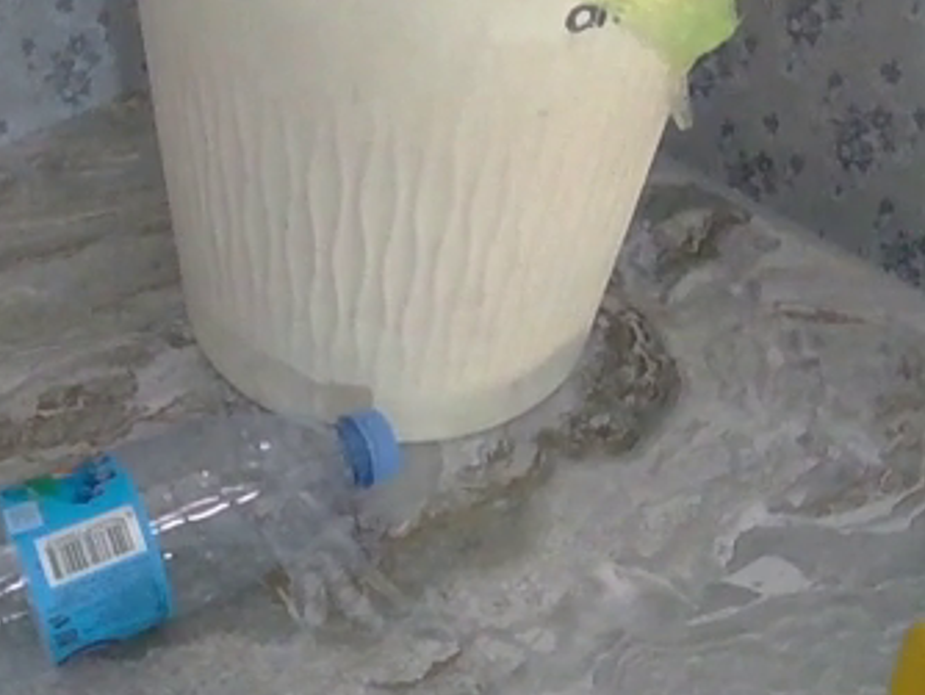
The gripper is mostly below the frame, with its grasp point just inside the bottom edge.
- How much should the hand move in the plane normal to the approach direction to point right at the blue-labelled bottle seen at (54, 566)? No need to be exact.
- 103 mm left and 190 mm down.
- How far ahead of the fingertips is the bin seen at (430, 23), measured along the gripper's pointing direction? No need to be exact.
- Roughly 282 mm.
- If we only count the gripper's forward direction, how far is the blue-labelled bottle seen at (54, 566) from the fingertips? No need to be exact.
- Roughly 237 mm.
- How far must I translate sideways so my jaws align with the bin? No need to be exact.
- 28 mm right.
